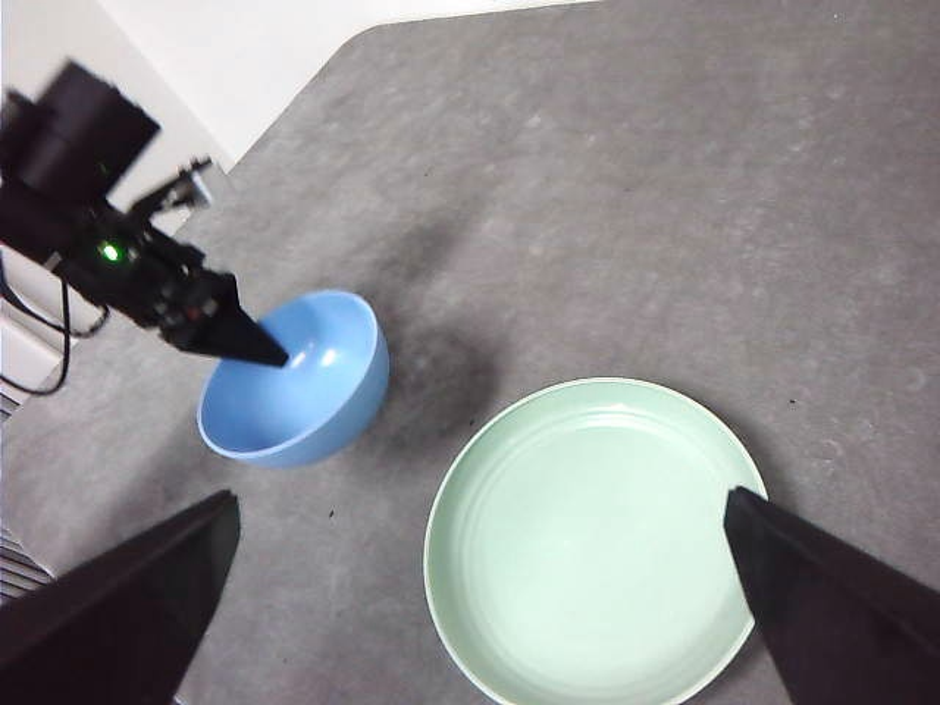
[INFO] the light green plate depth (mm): 386
